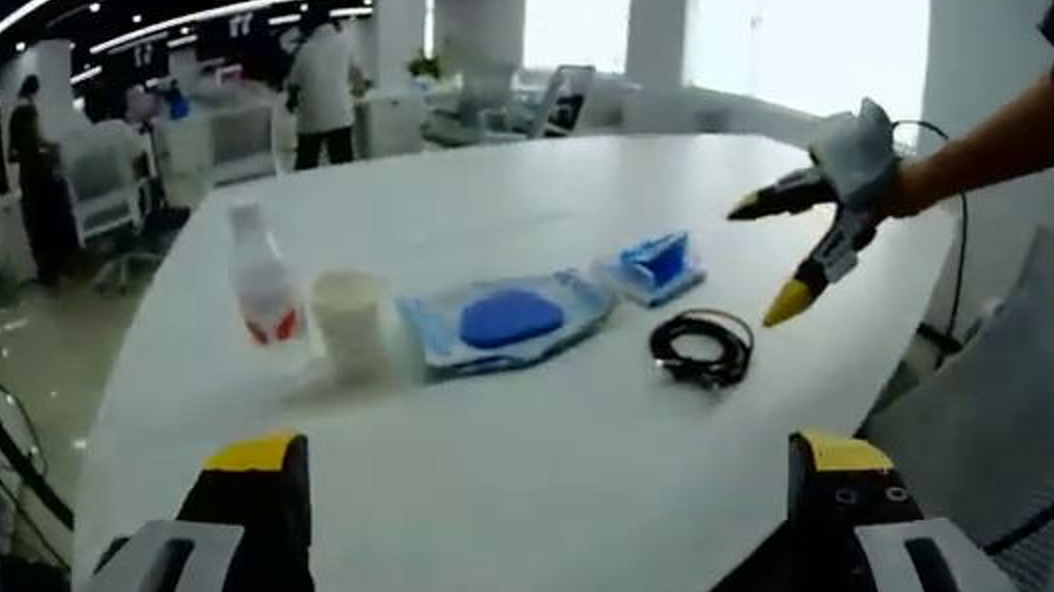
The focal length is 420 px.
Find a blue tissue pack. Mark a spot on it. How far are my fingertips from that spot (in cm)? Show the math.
Where the fingertips would meet: at (538, 427), depth ≈ 12.4 cm
Blue tissue pack: at (485, 325), depth ≈ 42.0 cm
Ahead = object depth - fingertip depth = 42.0 - 12.4 = 29.6 cm
Right of the fingertips ≈ -6.0 cm
Down from the fingertips ≈ 1.1 cm
Distance = √(ahead² + right² + down²) = √(29.6² + (-6.0)² + 1.1²) = 30.2 cm
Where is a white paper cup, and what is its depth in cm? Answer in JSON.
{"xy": [347, 299], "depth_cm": 33.3}
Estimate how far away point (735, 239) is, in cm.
68.5
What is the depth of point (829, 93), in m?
1.870
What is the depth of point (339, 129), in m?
2.453
